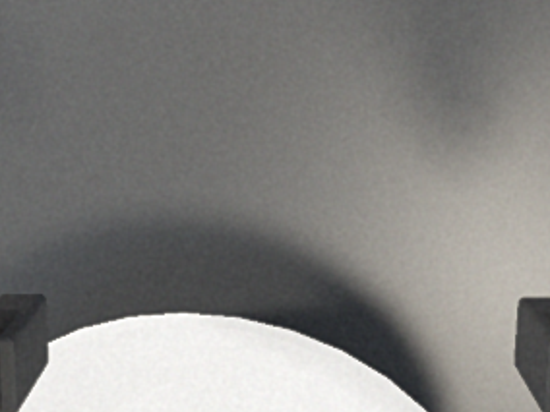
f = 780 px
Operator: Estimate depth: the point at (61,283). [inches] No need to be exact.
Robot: 8 inches
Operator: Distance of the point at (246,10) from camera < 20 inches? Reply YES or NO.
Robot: YES
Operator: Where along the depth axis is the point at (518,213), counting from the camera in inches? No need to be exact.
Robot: 7 inches
